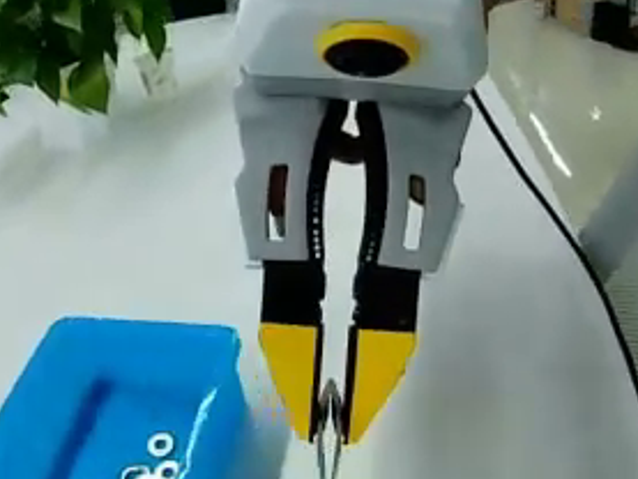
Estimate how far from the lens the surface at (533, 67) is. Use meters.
3.634
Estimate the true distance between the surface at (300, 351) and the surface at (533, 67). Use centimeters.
418.2
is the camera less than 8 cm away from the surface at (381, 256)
No.
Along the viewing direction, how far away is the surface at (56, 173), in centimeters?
58.7
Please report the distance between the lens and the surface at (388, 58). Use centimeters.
12.1
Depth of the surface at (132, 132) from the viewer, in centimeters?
66.7
